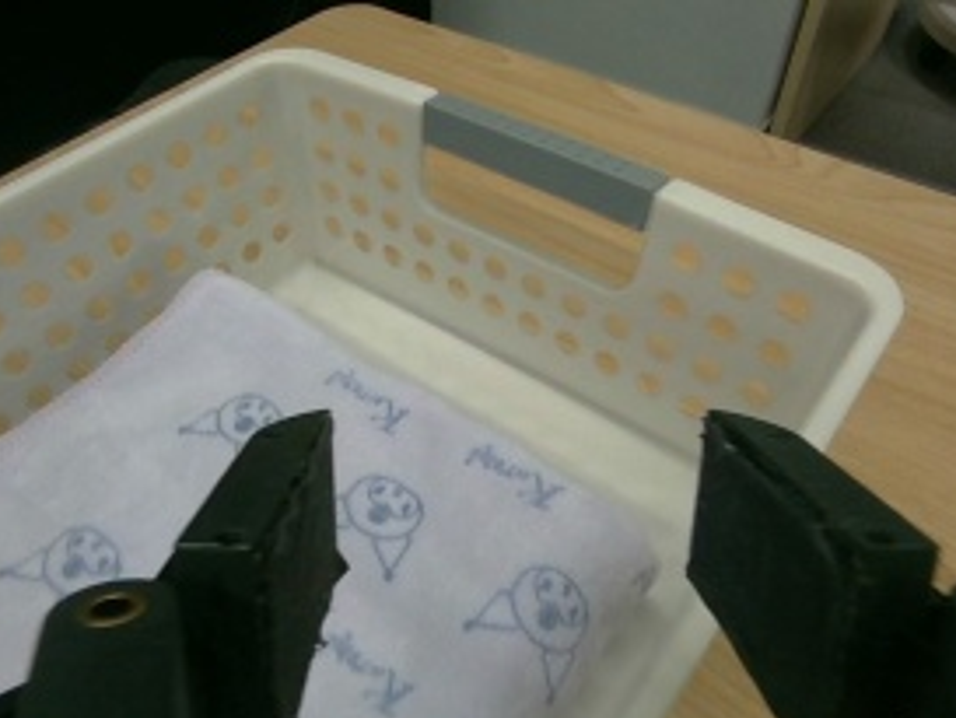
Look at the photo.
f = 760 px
- measured depth of the white basket: 27 centimeters
- the grey handle depth: 21 centimeters
